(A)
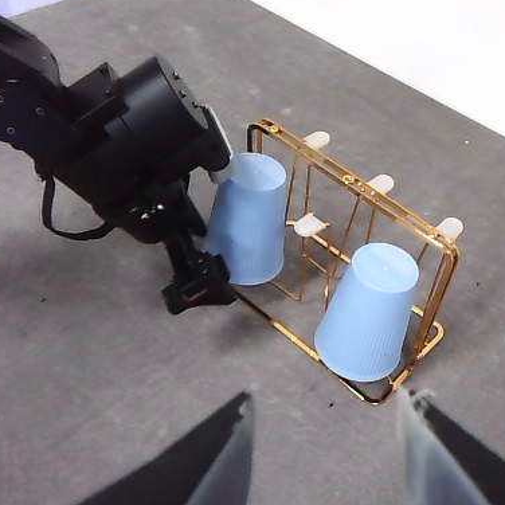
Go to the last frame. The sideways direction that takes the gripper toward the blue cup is right.
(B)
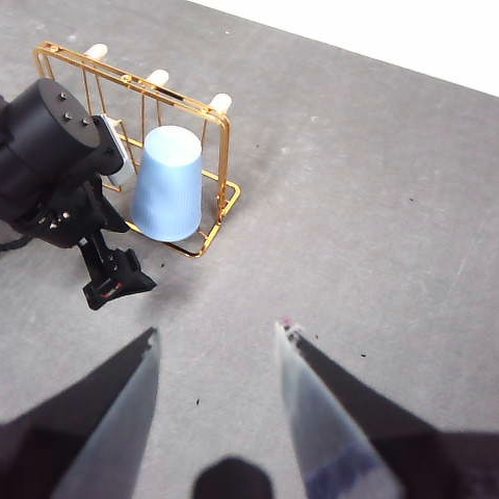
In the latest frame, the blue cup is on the left.
